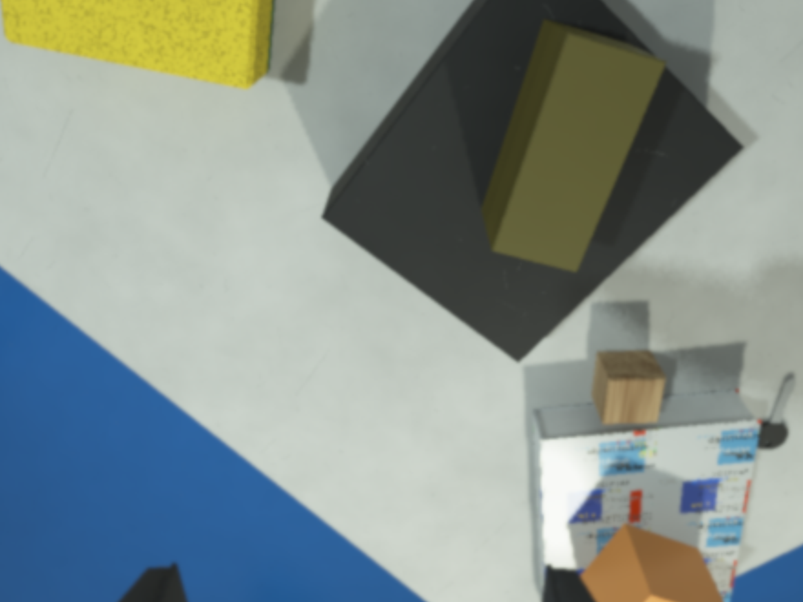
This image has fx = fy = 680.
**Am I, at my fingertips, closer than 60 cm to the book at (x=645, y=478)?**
yes

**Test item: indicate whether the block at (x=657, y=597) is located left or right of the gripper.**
Right!

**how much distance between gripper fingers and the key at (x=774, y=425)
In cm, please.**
The fingertips are 36.1 cm from the key at (x=774, y=425).

